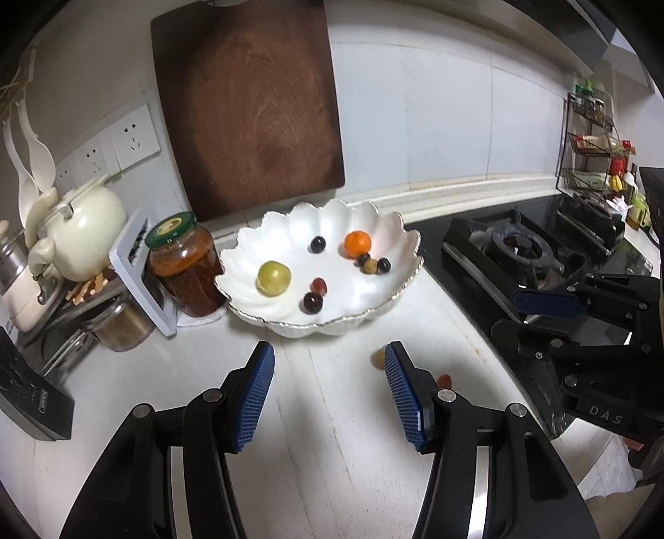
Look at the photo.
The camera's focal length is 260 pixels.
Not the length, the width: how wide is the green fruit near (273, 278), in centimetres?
5 centimetres
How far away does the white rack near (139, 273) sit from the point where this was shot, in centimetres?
27 centimetres
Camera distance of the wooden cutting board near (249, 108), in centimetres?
30 centimetres
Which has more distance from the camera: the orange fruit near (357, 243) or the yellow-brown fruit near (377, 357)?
The orange fruit
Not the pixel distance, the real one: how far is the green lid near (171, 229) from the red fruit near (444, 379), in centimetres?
38 centimetres
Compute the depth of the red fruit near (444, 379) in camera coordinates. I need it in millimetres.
237 millimetres
